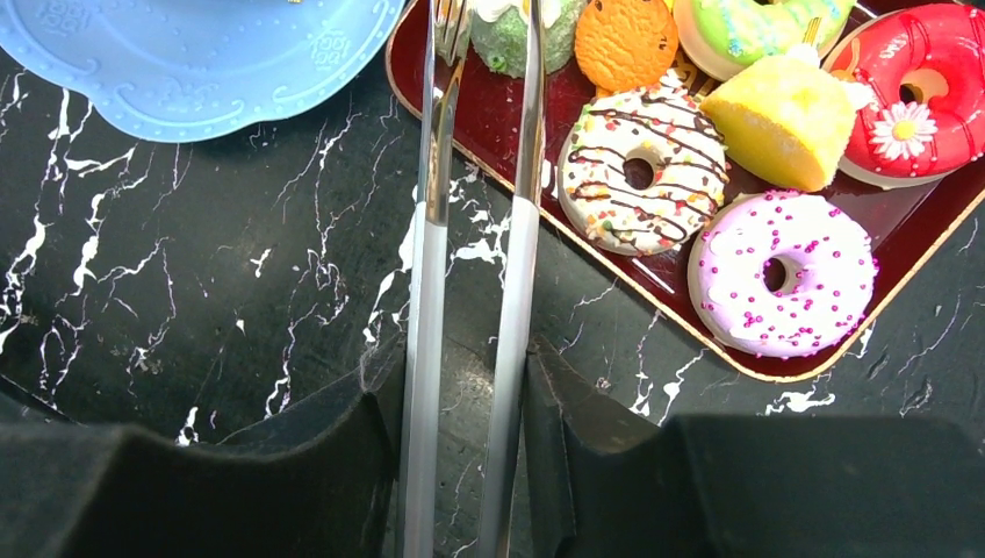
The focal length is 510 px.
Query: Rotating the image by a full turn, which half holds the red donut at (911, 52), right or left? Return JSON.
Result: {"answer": "right"}
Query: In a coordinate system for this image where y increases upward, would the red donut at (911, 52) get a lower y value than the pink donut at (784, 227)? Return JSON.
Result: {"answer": "no"}
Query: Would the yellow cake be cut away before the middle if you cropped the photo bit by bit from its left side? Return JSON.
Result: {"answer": "no"}
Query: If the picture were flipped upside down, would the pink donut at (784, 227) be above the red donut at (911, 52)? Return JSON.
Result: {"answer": "yes"}
